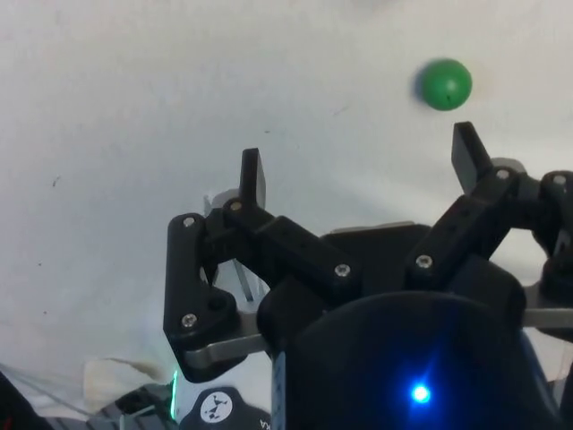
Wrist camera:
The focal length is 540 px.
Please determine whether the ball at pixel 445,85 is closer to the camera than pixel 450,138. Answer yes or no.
yes
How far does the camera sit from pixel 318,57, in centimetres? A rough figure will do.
48
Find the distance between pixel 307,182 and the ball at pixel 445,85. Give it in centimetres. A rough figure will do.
17
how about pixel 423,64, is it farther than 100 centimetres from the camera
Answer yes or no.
no
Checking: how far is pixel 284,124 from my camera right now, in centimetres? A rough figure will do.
53
